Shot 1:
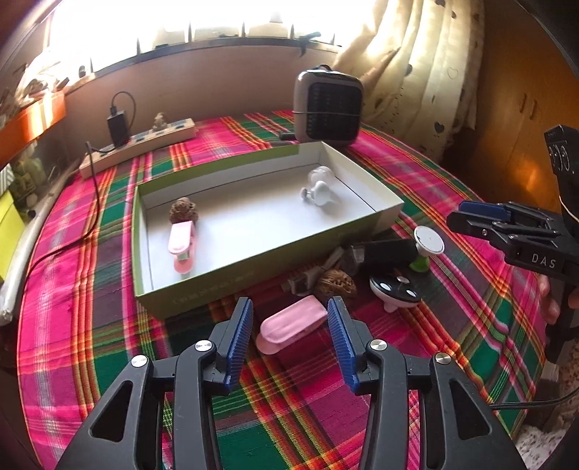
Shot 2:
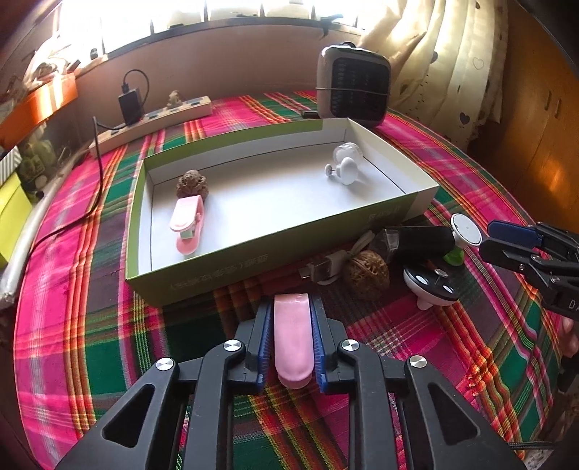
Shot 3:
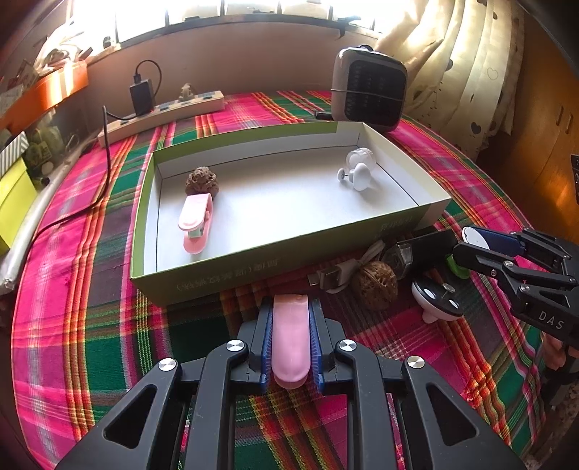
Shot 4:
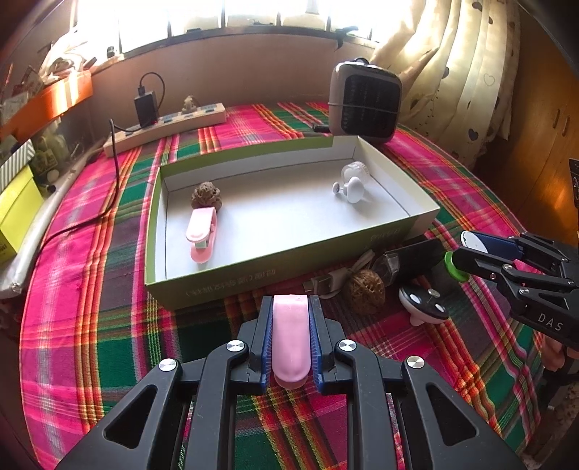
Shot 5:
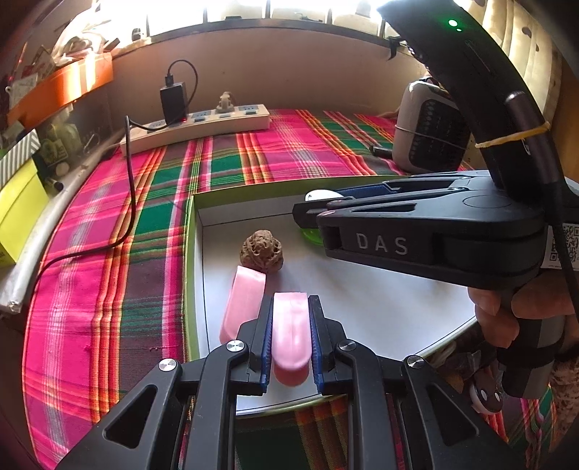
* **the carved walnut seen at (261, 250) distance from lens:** 13.5 cm
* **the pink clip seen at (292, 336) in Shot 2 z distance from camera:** 9.8 cm
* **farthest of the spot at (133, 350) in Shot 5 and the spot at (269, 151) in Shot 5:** the spot at (269, 151) in Shot 5
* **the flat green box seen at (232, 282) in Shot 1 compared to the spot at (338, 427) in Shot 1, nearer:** the spot at (338, 427) in Shot 1
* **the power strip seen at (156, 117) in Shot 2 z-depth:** 29.6 cm
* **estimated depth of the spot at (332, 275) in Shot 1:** 15.1 cm
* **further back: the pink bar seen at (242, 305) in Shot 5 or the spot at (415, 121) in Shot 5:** the spot at (415, 121) in Shot 5
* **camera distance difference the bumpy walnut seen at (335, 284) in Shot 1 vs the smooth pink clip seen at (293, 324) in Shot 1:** 2.1 cm
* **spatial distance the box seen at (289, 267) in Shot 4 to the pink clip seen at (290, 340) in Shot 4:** 5.4 cm
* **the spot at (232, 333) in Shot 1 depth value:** 8.4 cm
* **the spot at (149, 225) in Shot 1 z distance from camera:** 20.0 cm
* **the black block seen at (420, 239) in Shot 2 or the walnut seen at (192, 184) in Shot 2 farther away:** the walnut
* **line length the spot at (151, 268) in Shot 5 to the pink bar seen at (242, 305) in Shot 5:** 9.3 cm
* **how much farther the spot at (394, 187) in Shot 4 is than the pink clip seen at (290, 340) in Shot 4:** 12.2 cm
